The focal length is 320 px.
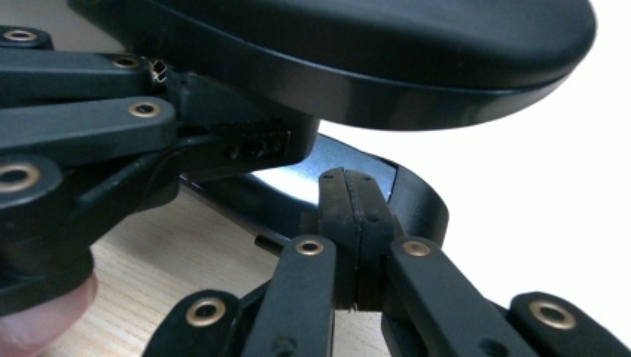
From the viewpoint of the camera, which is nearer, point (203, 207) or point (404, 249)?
point (404, 249)

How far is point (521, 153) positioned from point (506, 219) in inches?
1.39

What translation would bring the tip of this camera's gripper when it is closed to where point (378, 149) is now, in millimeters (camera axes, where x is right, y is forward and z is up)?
(20, 34, 20)

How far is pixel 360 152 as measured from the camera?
0.121 metres

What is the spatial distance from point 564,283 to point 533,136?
68mm

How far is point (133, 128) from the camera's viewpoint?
55 millimetres

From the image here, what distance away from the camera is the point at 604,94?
0.536 feet

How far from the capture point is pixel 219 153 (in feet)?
0.231

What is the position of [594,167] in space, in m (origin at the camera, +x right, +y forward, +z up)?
(0.124, 0.143, 0.005)

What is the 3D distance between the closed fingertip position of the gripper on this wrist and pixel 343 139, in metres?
0.044

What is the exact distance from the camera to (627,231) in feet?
0.421

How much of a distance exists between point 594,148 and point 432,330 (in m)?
0.153

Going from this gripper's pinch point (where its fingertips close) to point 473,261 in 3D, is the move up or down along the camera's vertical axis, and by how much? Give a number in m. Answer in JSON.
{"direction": "down", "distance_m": 0.025}

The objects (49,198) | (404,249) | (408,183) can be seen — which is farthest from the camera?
(408,183)

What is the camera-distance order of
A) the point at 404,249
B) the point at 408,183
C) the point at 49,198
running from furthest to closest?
the point at 408,183, the point at 404,249, the point at 49,198

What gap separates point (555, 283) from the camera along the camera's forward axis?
118 mm

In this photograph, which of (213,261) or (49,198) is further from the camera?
(213,261)

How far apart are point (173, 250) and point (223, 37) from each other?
9.4 centimetres

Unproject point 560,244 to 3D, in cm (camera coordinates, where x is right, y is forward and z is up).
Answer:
(9.6, 12.5, -2.6)

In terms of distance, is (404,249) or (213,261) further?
(213,261)

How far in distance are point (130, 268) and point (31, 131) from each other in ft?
0.281

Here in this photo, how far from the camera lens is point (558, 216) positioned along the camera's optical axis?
13.1cm

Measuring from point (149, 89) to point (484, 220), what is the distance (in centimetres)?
12.6

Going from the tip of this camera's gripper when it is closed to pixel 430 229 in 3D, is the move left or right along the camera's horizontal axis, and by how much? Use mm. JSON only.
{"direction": "right", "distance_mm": 31}

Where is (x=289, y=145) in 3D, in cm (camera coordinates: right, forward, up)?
(-0.6, 8.1, 0.8)

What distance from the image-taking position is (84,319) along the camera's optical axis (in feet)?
0.365

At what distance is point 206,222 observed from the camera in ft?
0.422
